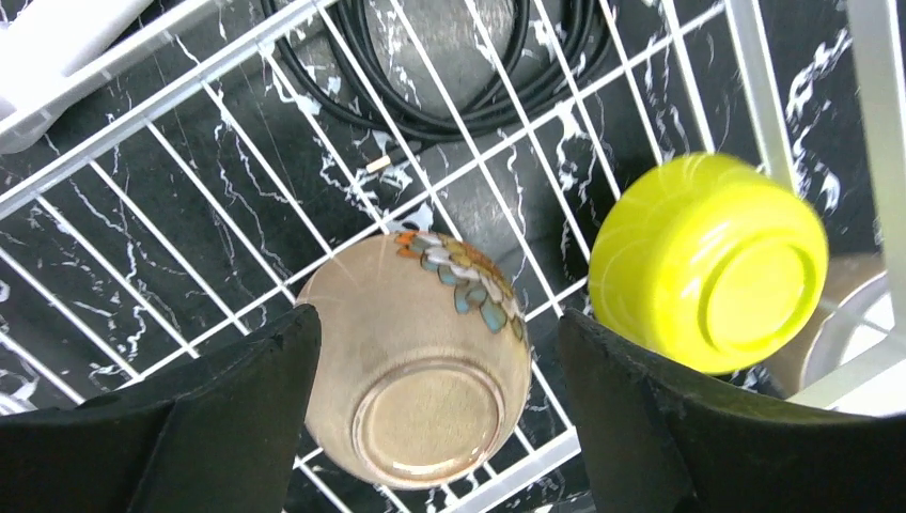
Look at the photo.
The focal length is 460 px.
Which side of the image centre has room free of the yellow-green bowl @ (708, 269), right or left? left
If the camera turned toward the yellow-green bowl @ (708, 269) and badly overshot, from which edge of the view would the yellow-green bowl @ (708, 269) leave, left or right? left
